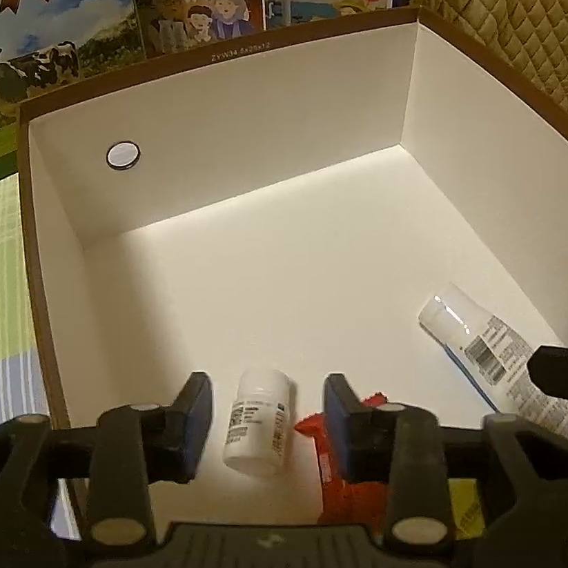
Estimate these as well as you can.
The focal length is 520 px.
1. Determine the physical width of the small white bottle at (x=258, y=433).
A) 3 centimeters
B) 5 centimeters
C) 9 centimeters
A) 3 centimeters
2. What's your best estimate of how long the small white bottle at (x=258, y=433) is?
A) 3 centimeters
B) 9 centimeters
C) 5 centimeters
C) 5 centimeters
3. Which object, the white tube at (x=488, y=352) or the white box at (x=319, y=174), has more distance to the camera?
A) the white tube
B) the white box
B) the white box
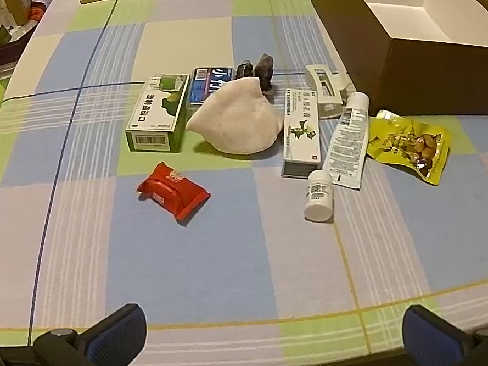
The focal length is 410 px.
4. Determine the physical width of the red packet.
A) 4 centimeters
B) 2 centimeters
A) 4 centimeters
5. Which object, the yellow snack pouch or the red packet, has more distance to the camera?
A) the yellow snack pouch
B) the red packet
A) the yellow snack pouch
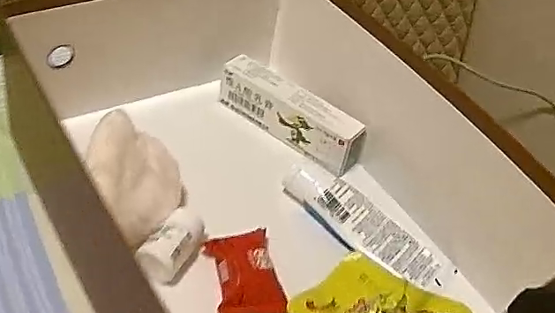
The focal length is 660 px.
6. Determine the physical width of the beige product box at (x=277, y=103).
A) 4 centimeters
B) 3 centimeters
A) 4 centimeters
